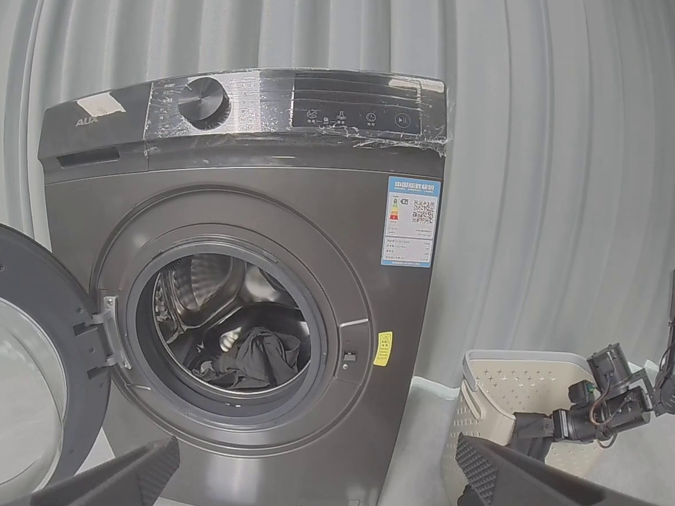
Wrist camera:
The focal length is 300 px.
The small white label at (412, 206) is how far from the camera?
~0.349 m
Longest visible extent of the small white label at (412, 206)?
~0.111 m
